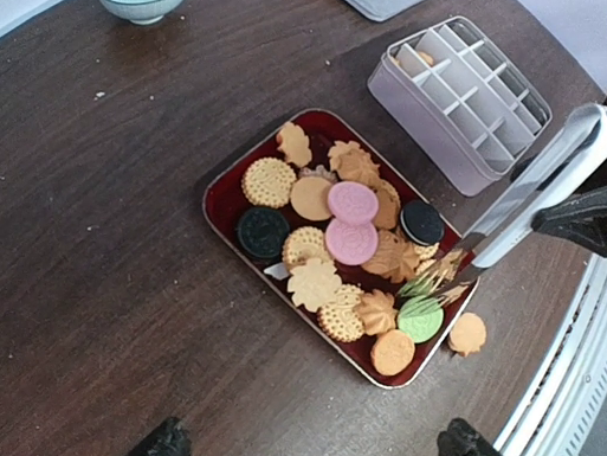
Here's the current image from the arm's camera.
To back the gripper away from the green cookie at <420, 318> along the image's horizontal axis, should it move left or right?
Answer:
left
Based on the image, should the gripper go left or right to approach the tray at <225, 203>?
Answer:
left
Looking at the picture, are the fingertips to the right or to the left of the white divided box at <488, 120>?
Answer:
left
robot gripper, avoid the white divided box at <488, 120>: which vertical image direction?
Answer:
down
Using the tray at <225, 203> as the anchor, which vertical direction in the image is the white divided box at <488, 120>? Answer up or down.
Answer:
up
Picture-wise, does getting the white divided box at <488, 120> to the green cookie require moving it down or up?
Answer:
down
